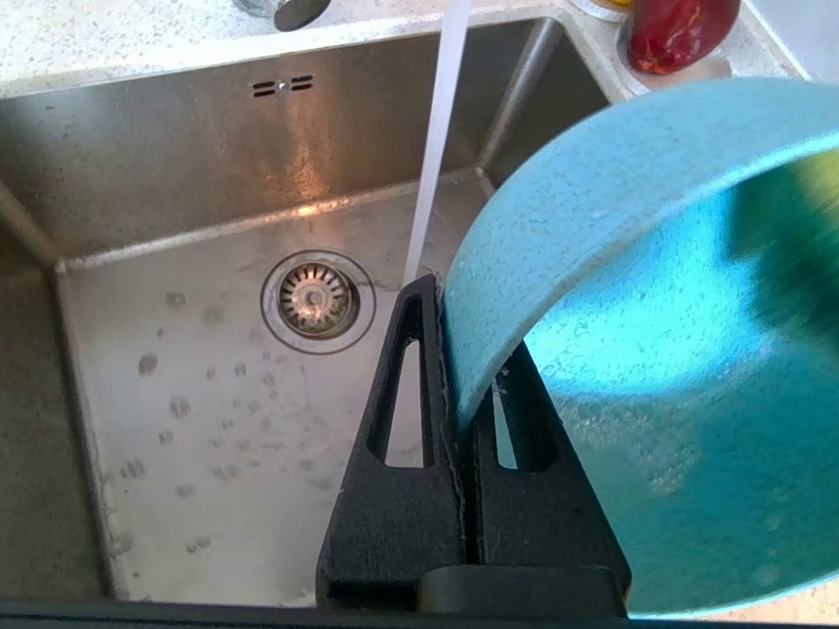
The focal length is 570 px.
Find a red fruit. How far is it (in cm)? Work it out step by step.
Location: (676, 31)
Edges: (627, 38), (725, 38)
Size in pixels = 725 - 627 = 98 px
Real size ~ 7.3 cm
Depth = focal length * real size / size in pixels = 570 * 7.3 / 98 = 42.5 cm
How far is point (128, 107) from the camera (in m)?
0.43
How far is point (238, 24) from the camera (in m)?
0.45
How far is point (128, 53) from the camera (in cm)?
41.6
